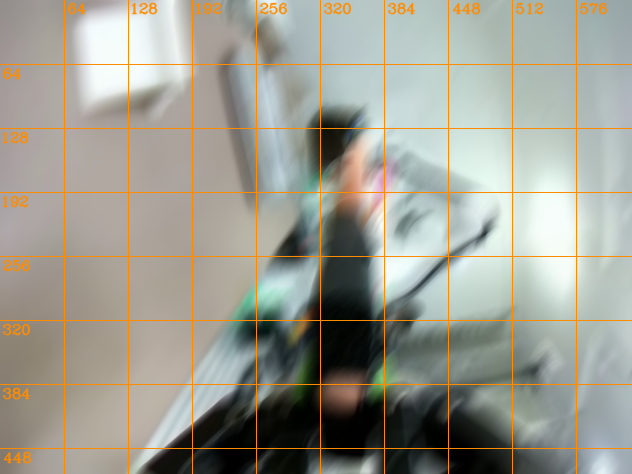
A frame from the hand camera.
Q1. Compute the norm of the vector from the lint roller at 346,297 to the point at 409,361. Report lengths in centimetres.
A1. 414

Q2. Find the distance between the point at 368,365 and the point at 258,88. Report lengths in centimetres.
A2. 92

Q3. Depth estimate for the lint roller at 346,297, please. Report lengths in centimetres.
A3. 10

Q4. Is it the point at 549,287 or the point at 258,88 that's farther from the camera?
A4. point at 549,287

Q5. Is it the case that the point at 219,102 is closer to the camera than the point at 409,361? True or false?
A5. True.

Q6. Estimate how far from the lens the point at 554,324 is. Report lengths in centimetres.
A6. 275

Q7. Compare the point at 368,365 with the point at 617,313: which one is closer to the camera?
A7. point at 368,365

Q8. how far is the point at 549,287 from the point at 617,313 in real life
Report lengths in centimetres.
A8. 111

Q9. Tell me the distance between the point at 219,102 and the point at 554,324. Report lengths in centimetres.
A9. 337

